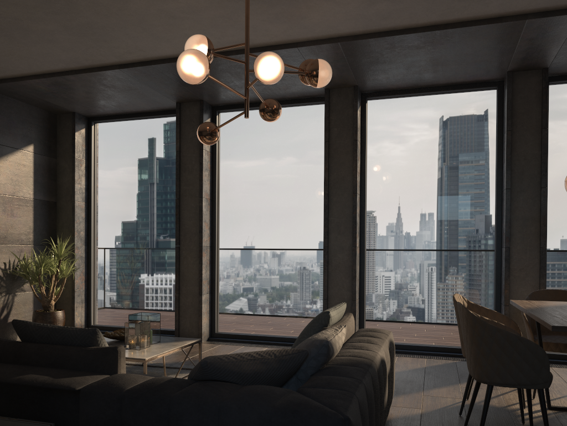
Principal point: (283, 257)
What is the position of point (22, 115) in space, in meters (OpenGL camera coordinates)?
(-3.30, 1.80, -6.19)

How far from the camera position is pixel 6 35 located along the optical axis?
438 centimetres

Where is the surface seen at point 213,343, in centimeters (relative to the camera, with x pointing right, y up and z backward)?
(-87, -106, -608)

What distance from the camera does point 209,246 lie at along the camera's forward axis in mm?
6238

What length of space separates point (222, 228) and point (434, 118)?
9.42ft

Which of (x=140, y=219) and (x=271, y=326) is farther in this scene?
(x=140, y=219)

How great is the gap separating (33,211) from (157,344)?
3273mm

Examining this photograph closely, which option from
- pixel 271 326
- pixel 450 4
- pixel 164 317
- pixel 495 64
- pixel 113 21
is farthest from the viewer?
pixel 164 317

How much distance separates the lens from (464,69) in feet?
16.3

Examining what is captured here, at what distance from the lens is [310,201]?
595 cm

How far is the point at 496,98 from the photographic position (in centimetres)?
533

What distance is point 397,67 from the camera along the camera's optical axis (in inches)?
195

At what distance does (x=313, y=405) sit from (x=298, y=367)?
0.46m

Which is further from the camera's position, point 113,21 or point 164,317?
point 164,317

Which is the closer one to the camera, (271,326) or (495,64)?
(495,64)

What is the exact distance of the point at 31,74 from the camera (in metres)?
5.35

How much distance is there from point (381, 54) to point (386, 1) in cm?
89

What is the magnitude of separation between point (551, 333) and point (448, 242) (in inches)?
65.0

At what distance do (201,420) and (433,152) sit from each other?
15.0 ft

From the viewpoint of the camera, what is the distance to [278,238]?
6.08 meters

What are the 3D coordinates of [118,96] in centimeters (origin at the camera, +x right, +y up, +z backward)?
(-199, 195, -592)

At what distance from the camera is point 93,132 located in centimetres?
688

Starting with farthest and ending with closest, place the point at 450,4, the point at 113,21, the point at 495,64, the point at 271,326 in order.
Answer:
1. the point at 271,326
2. the point at 495,64
3. the point at 113,21
4. the point at 450,4
